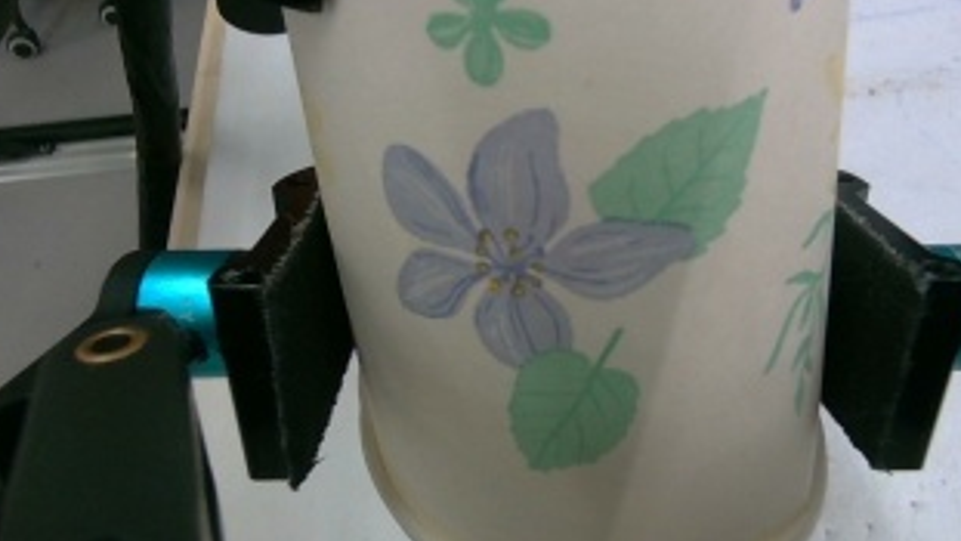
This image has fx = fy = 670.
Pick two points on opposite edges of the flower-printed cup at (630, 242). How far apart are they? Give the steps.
Physical size ≈ 5.8 cm
Edges: (335, 242), (829, 242)
Size in the image = 829 - 335 = 494 px
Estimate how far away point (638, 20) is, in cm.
5.8
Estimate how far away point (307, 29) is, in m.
0.070
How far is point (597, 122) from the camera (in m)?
0.061
